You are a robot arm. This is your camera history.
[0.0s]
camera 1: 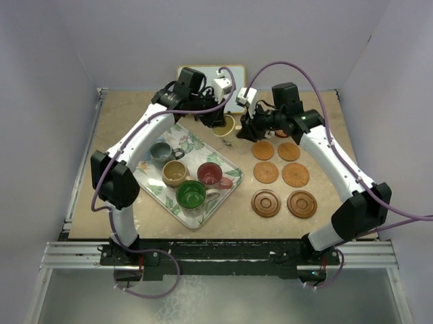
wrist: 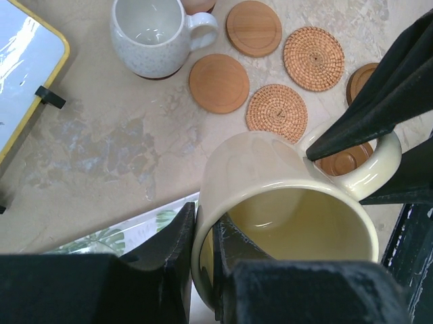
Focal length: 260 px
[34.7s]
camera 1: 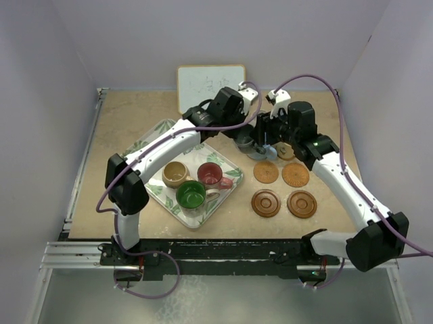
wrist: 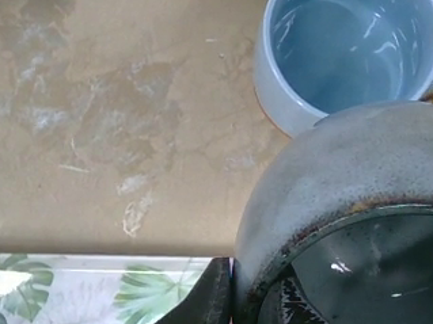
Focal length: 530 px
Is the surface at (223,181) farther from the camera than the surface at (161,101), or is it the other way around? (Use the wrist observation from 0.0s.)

surface at (161,101)

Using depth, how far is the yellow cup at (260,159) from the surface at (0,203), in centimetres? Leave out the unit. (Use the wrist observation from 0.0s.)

35.6

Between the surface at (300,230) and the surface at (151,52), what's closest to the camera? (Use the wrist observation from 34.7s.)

surface at (300,230)

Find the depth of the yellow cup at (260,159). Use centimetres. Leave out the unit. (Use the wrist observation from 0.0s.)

12.9

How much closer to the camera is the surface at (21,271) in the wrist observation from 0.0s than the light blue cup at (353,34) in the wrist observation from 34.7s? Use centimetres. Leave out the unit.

30.4

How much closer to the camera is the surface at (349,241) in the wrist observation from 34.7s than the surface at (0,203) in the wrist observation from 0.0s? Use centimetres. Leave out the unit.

15.4

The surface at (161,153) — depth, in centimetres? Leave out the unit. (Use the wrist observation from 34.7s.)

35.7

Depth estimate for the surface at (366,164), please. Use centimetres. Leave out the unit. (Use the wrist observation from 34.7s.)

11.5

